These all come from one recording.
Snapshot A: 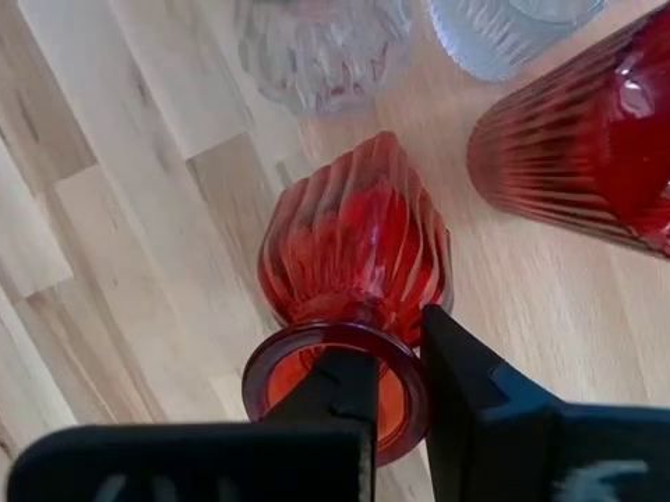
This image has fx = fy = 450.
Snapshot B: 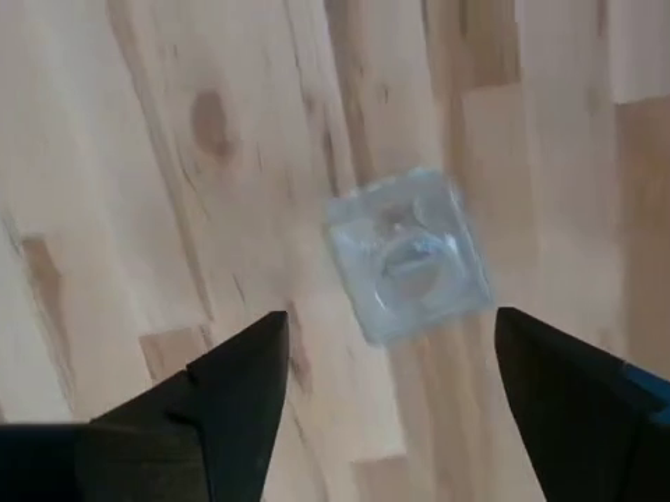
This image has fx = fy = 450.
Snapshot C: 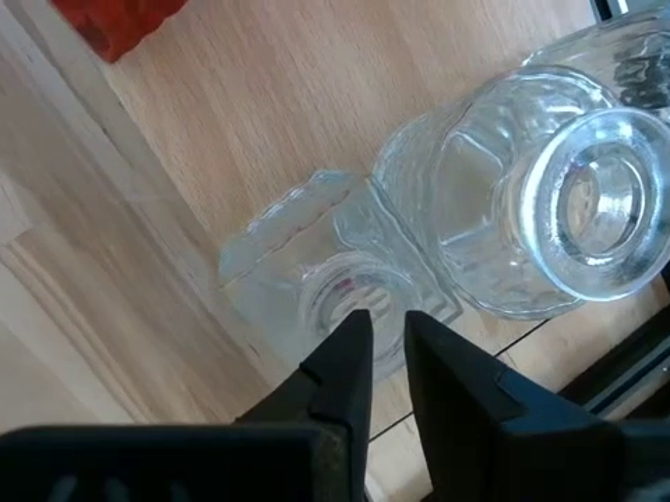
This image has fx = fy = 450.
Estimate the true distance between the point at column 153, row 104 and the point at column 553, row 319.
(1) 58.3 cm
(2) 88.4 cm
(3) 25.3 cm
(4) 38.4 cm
3
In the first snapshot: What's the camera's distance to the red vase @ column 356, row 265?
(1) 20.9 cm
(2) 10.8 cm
2
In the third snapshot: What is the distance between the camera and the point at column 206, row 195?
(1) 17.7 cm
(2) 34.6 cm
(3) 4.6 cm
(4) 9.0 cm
1
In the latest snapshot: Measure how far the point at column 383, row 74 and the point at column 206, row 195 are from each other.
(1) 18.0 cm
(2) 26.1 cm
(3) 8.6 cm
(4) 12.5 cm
3
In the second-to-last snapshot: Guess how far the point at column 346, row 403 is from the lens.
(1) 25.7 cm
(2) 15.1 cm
1
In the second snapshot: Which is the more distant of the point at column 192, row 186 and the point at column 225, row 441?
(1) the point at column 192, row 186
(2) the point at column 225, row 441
1
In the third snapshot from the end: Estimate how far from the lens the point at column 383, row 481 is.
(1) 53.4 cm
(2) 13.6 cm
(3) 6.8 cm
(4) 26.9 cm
4
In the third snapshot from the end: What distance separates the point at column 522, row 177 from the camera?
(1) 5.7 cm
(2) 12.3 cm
2
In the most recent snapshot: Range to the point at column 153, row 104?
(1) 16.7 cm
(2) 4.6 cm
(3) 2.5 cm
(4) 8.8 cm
1
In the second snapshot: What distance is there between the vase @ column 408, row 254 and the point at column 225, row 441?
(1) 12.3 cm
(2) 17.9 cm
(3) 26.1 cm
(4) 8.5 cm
2
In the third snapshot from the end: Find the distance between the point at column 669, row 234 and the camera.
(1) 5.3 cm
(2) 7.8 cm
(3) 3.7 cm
2
